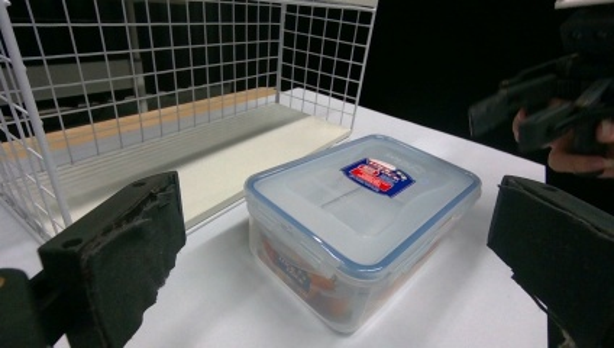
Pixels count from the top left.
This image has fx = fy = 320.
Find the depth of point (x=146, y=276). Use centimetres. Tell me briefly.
It's about 6.9 centimeters away.
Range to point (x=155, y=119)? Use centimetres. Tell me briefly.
Roughly 44.8 centimeters from the viewpoint.
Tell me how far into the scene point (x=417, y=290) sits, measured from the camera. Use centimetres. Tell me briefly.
It's roughly 25.1 centimeters from the lens.
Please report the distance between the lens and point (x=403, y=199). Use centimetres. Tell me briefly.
The depth is 24.5 centimeters.
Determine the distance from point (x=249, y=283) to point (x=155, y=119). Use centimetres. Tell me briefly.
About 31.6 centimeters apart.
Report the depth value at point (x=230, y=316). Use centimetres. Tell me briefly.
The depth is 21.2 centimeters.
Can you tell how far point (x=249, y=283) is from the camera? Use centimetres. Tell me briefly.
Looks like 23.7 centimeters.
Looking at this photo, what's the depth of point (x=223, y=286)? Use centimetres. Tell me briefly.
I'd say 23.3 centimeters.
